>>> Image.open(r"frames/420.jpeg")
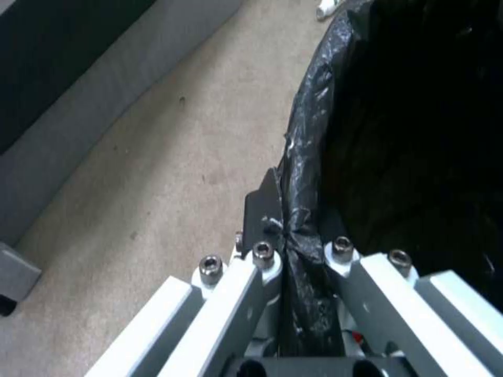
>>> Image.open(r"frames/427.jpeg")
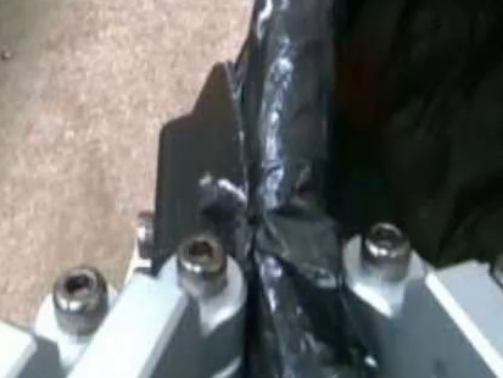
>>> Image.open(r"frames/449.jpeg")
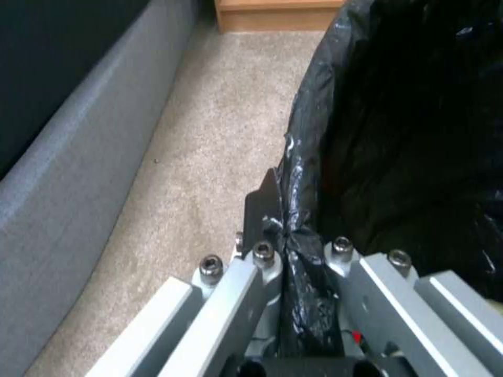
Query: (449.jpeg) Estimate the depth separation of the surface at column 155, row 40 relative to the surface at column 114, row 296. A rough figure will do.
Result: 17 centimeters.
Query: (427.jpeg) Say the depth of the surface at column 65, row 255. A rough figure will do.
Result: 44 centimeters.
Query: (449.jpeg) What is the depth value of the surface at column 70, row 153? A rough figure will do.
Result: 38 centimeters.
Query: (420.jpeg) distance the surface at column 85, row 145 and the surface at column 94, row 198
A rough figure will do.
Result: 14 centimeters.
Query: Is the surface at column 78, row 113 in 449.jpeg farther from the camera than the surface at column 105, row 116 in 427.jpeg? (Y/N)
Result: N.
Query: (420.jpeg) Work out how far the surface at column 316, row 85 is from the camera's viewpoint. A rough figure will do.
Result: 12 centimeters.
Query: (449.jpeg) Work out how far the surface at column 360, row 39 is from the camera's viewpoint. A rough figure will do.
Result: 13 centimeters.
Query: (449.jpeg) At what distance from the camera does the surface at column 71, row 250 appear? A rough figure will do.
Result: 40 centimeters.
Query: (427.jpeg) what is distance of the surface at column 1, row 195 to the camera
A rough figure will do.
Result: 47 centimeters.
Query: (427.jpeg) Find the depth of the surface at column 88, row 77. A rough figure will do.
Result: 52 centimeters.
